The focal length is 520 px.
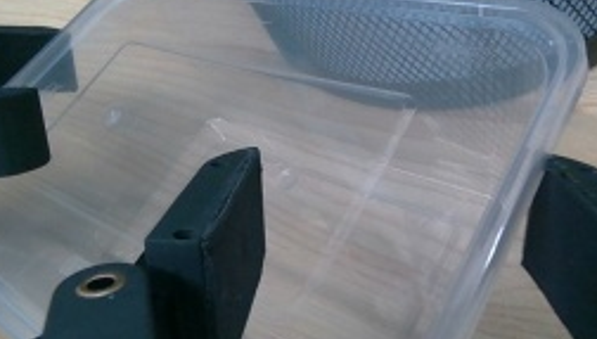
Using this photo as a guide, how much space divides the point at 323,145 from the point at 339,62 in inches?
1.25

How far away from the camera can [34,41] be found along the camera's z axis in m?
0.20

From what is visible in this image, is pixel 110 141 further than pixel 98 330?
Yes

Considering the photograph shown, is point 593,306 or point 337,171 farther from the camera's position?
point 337,171

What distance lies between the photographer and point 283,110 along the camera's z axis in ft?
0.70

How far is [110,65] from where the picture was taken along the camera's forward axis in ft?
0.66

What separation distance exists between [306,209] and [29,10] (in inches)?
11.75

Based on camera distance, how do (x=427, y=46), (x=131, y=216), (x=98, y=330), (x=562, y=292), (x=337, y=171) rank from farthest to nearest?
(x=131, y=216)
(x=337, y=171)
(x=427, y=46)
(x=562, y=292)
(x=98, y=330)

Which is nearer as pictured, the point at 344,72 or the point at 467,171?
the point at 467,171

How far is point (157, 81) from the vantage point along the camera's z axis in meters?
0.21

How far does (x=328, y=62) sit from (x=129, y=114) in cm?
8.3

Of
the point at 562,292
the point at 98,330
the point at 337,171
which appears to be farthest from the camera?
the point at 337,171

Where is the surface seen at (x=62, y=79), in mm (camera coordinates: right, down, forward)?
(-84, -32, 194)

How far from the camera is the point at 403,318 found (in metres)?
0.15

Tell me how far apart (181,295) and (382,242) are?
0.10 metres

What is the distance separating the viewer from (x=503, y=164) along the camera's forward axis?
0.16 m

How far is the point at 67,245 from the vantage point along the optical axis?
207mm

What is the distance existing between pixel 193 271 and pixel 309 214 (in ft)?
0.36

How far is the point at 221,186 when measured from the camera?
90mm

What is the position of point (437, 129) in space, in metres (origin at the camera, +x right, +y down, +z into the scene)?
(0.050, -0.014, 0.180)

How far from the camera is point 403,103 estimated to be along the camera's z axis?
19.0 cm

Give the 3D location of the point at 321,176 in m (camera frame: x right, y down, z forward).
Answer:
(0.009, 0.003, 0.189)

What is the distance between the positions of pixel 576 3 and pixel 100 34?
16.1cm
